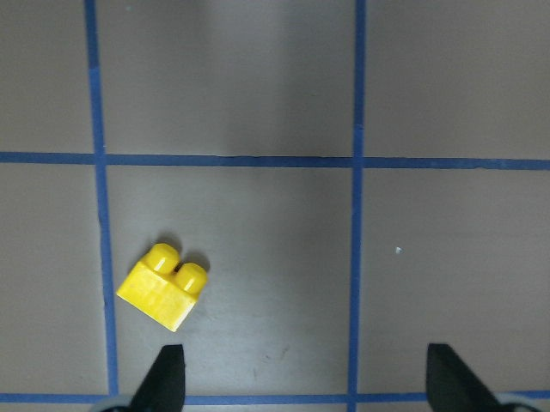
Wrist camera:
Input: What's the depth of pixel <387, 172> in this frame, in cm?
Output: 38.1cm
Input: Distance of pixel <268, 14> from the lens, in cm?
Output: 35.7cm
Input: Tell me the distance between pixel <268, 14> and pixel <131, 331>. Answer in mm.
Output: 326mm
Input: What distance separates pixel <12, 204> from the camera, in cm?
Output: 36.9cm
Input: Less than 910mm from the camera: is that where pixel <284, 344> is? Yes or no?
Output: yes
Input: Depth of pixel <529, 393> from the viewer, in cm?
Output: 41.7cm
